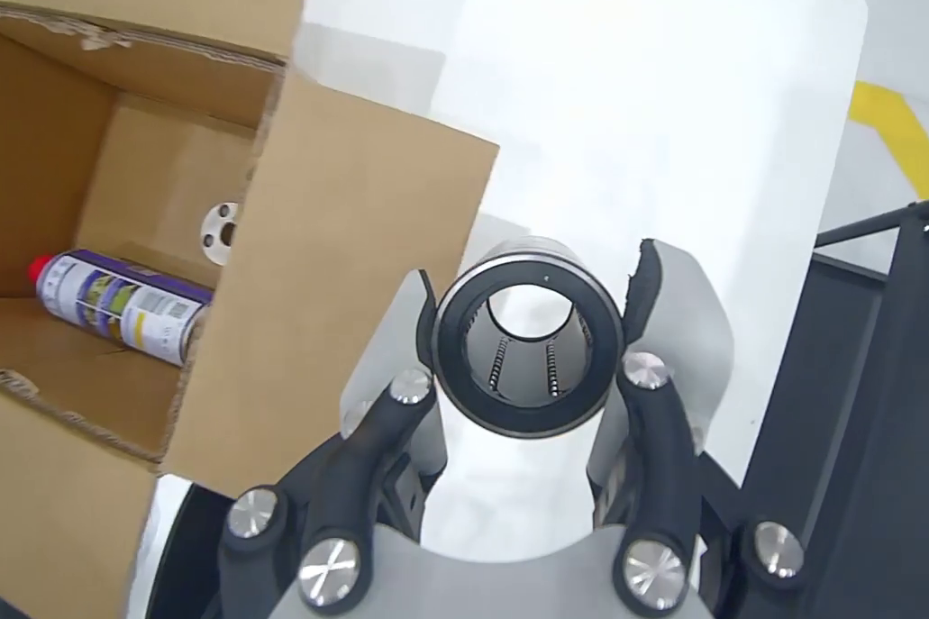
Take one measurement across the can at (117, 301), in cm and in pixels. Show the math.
Physical size ≈ 5.8 cm
Edge pixels: (104, 338), (130, 269)
Size in the image = sqrt((130 - 104)^2 + (338 - 269)^2) = 74 px
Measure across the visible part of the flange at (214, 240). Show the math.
Physical size ≈ 5.2 cm
Edge pixels: (211, 261), (222, 203)
Size in the image = sqrt((222 - 211)^2 + (261 - 203)^2) = 59 px
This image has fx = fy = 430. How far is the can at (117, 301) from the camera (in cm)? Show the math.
Depth = focal length * physical size / size in the image = 430 * 5.8 / 74 = 33.7 cm
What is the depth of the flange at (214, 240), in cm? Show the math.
Depth = focal length * physical size / size in the image = 430 * 5.2 / 59 = 37.9 cm
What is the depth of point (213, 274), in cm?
38.4
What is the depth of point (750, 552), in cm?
6.6
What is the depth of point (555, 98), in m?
0.369
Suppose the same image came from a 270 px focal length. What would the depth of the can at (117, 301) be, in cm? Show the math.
Depth = focal length * physical size / size in the image = 270 * 5.8 / 74 = 21.2 cm
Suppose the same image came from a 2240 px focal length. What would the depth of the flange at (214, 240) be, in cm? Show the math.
Depth = focal length * physical size / size in the image = 2240 * 5.2 / 59 = 197.4 cm
